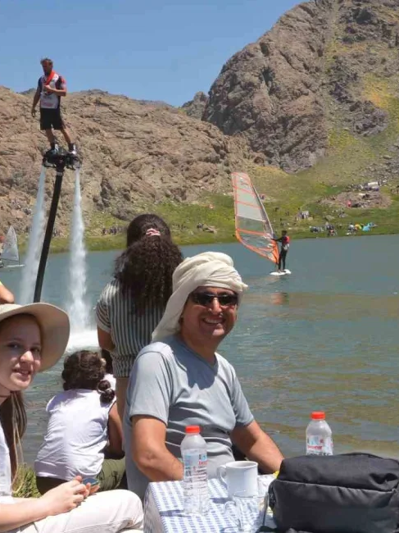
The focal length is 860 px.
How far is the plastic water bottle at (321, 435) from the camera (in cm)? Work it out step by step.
Endpoints: (319, 410), (319, 455)
Real size ≈ 22.3 cm
Size in pixels = 455 - 410 = 45 px
Depth = focal length * real size / size in pixels = 860 * 22.3 / 45 = 426.2 cm
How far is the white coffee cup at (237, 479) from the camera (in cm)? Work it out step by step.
Endpoints: (221, 477), (258, 477)
Real size ≈ 16.5 cm
Size in pixels = 258 - 221 = 37 px
Depth = focal length * real size / size in pixels = 860 * 16.5 / 37 = 383.5 cm
